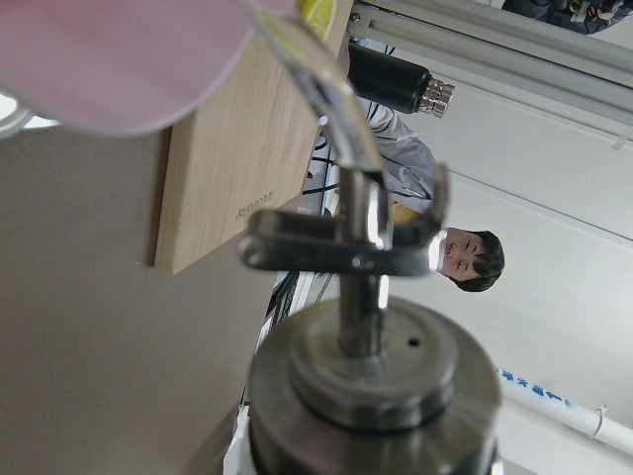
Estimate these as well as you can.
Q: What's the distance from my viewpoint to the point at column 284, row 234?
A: approximately 0.140m
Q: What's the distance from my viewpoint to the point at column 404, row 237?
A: approximately 0.146m
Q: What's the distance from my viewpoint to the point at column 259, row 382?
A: approximately 0.158m
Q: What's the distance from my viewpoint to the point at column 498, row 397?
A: approximately 0.152m
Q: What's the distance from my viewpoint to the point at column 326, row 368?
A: approximately 0.148m
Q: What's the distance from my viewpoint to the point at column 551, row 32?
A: approximately 0.434m
